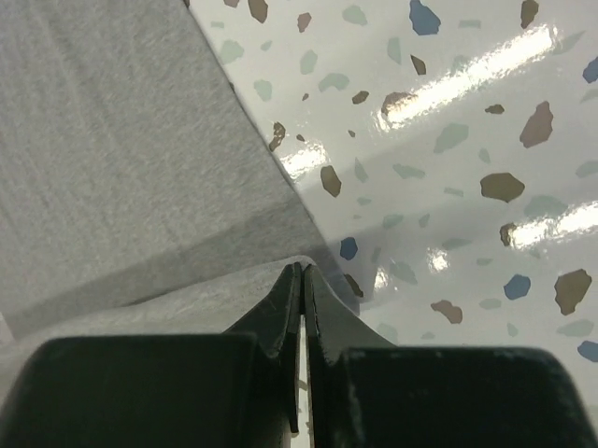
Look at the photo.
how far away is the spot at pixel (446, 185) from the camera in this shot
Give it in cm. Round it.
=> about 21 cm
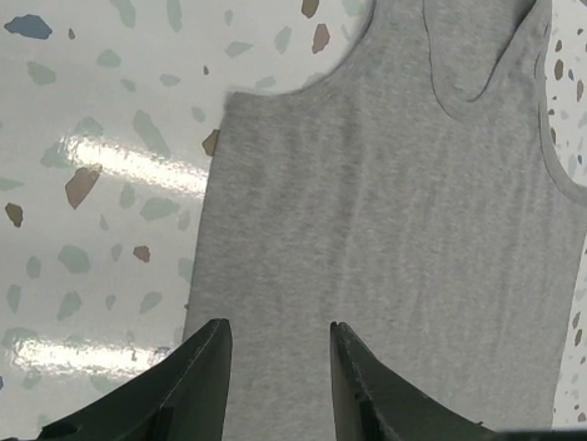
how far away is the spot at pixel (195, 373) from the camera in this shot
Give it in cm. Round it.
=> about 10 cm
